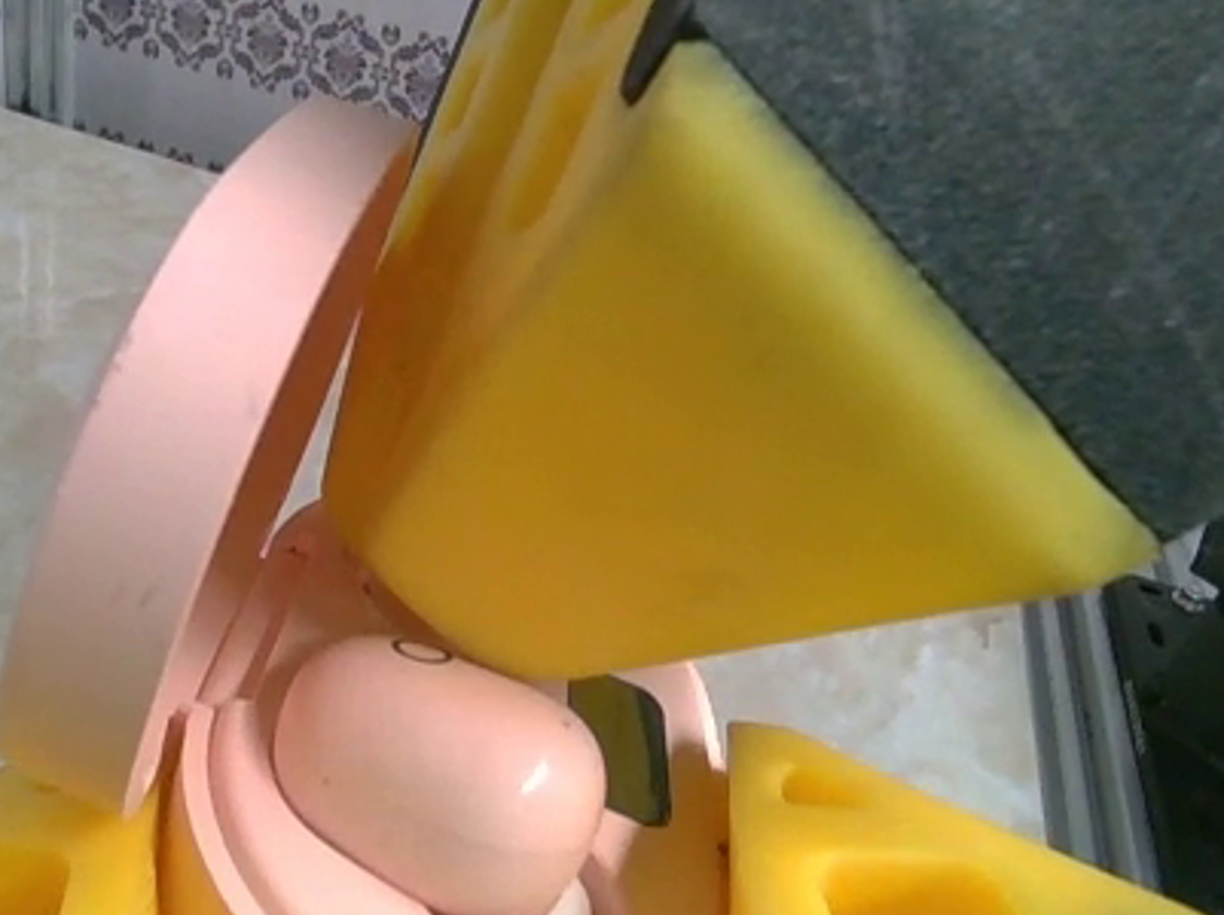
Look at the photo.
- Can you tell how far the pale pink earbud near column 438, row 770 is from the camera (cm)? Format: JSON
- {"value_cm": 7.1}
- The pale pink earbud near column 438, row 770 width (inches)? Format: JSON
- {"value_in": 0.6}
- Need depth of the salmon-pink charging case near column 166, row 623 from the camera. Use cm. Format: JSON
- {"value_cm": 6.6}
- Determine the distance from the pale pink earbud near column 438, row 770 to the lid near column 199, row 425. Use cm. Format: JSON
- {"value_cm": 2.5}
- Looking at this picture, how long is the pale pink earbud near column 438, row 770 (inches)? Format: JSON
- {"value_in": 0.8}
